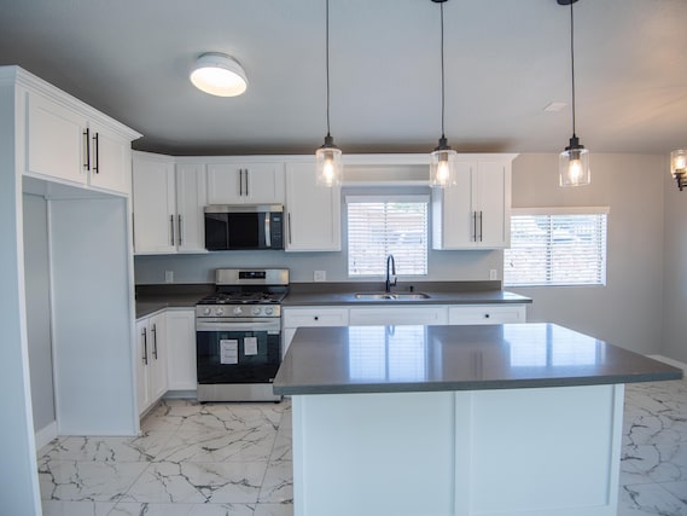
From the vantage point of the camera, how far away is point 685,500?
1.86 meters

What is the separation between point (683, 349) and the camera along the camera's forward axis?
3.59 meters

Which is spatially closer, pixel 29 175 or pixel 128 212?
pixel 29 175

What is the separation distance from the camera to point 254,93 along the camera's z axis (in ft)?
7.99

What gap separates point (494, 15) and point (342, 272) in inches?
98.5

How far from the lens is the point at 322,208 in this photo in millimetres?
3288

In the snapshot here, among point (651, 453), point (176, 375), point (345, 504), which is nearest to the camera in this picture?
point (345, 504)

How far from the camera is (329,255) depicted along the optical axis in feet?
11.9

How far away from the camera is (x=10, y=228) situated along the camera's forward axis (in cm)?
155

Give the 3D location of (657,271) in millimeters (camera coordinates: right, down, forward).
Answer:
(3609, 154, 3812)

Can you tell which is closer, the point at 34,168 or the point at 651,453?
the point at 34,168

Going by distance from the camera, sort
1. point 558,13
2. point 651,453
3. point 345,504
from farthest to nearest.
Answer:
point 651,453 > point 558,13 > point 345,504

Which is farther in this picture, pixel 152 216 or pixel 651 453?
pixel 152 216

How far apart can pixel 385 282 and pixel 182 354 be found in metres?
2.10

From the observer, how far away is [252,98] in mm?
2495

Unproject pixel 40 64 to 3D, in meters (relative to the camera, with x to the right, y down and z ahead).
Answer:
(-1.88, -1.20, 2.04)

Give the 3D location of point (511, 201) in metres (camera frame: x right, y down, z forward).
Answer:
(1.83, -0.62, 3.61)

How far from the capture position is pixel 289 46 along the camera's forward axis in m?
1.99

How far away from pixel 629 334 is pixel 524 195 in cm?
203

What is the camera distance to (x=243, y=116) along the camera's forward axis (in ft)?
9.02

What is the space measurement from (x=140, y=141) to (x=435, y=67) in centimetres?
281

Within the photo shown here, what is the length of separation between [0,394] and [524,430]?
2.52 metres

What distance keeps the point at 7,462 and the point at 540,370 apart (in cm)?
251
